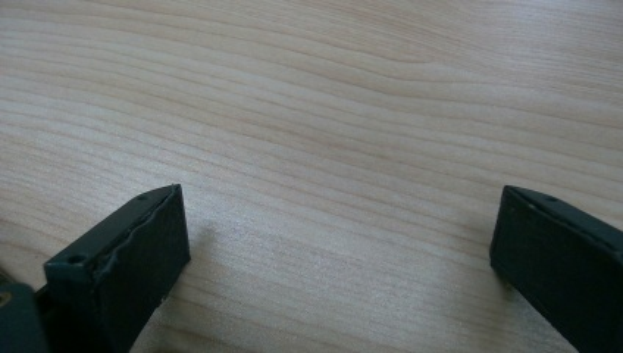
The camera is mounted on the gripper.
(1) Next, the distance between point (278,190) and point (284,38). (Unit: inches)
Solution: 2.8 in.
(2) Do you think point (388,246) or point (284,38) is closer to the camera?
Solution: Point (388,246).
(3) Camera-wise, point (202,38) or point (43,166), which is closer?
Solution: Point (43,166).
